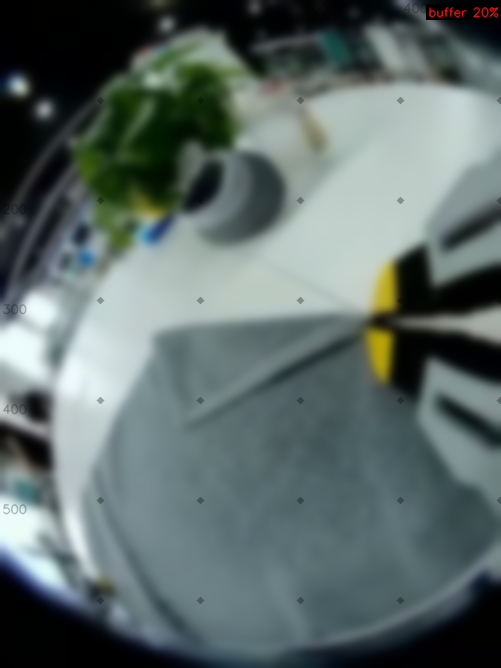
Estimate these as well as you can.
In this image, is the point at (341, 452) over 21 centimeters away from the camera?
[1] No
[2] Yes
[1]
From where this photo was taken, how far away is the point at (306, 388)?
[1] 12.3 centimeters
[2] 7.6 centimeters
[1]
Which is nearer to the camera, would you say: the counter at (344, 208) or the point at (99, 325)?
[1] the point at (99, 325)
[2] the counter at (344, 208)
[2]
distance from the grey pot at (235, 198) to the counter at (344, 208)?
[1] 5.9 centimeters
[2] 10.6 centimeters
[2]
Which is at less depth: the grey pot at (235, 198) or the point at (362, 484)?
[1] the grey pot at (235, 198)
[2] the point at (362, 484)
[2]
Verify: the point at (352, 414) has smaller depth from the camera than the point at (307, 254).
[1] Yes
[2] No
[1]
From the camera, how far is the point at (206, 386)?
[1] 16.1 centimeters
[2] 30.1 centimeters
[1]
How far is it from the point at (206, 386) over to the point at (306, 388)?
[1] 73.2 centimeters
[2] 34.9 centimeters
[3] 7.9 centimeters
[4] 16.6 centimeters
[3]
